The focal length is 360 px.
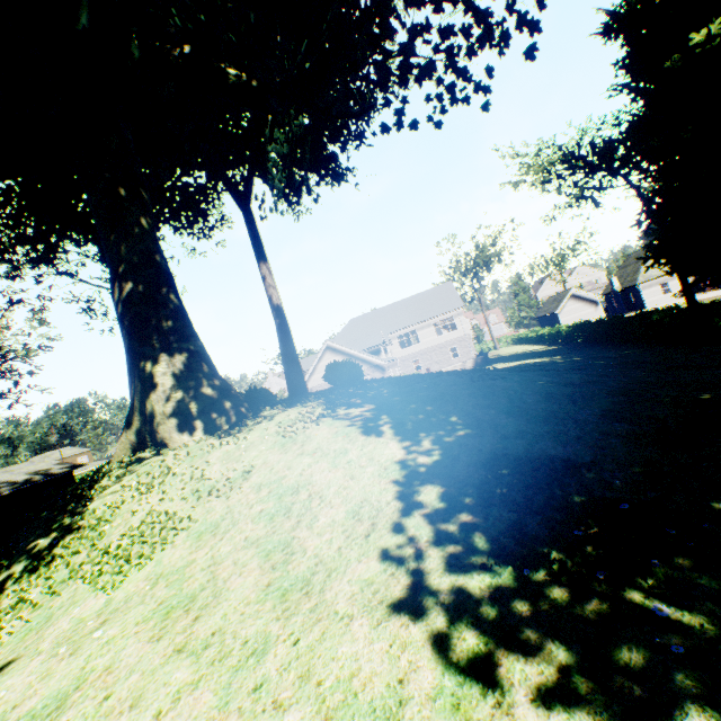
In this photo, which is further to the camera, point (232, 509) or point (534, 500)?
point (232, 509)

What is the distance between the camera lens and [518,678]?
100 inches

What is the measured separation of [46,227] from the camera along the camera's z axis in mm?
19625

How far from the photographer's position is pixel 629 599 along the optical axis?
2.90m

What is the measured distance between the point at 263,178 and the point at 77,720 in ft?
49.2

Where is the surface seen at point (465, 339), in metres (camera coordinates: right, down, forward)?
(13.45, -2.66, 46.03)

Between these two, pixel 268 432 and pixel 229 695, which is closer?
pixel 229 695

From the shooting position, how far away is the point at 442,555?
3.99 metres

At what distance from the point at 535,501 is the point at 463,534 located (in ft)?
3.59

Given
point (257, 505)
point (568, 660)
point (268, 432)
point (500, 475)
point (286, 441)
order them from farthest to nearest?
point (268, 432), point (286, 441), point (257, 505), point (500, 475), point (568, 660)

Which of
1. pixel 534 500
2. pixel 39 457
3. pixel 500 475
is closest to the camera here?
pixel 534 500

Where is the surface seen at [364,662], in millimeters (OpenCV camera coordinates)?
(32, 2488, 2965)

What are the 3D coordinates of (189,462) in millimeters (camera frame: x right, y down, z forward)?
(-4176, 2494, 8820)

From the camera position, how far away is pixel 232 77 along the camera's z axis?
10.5 meters

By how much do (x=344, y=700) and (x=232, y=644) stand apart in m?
1.43

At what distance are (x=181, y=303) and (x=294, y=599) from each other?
10045 millimetres

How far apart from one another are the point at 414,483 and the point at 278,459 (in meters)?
3.17

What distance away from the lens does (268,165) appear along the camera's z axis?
541 inches

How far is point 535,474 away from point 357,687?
3494mm

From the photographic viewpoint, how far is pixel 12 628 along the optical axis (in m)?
5.26

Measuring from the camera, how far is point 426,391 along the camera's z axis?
9.86 meters

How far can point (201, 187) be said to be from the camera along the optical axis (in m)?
19.6

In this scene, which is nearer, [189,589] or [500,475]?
[189,589]
